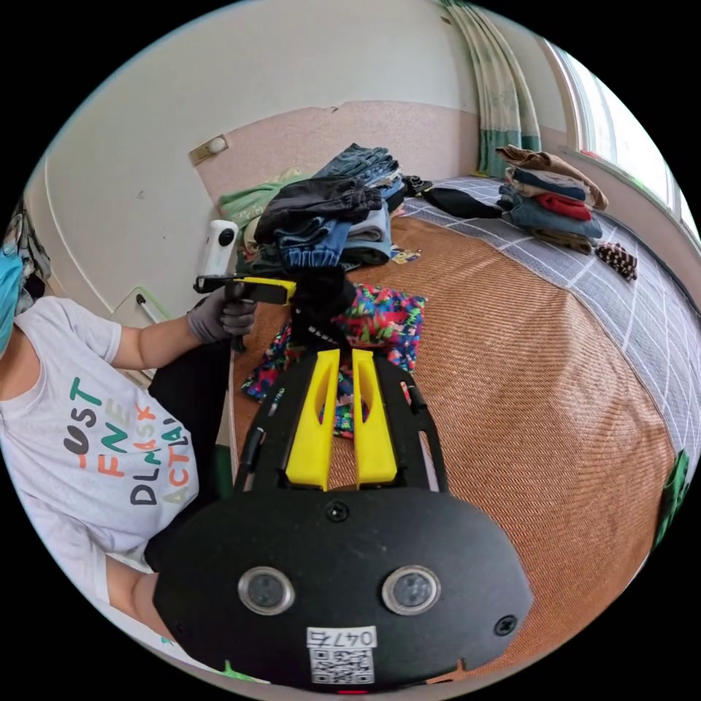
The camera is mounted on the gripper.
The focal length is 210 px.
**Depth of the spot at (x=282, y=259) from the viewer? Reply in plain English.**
Looking through the camera, the spot at (x=282, y=259) is about 44.7 centimetres away.

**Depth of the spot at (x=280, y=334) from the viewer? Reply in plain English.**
Looking through the camera, the spot at (x=280, y=334) is about 38.8 centimetres away.

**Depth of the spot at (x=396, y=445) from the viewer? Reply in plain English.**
Looking through the camera, the spot at (x=396, y=445) is about 6.9 centimetres away.

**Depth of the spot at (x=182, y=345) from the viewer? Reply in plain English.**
Looking through the camera, the spot at (x=182, y=345) is about 35.7 centimetres away.

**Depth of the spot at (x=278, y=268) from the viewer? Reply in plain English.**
Looking through the camera, the spot at (x=278, y=268) is about 52.2 centimetres away.

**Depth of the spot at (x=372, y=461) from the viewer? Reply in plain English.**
Looking through the camera, the spot at (x=372, y=461) is about 6.5 centimetres away.

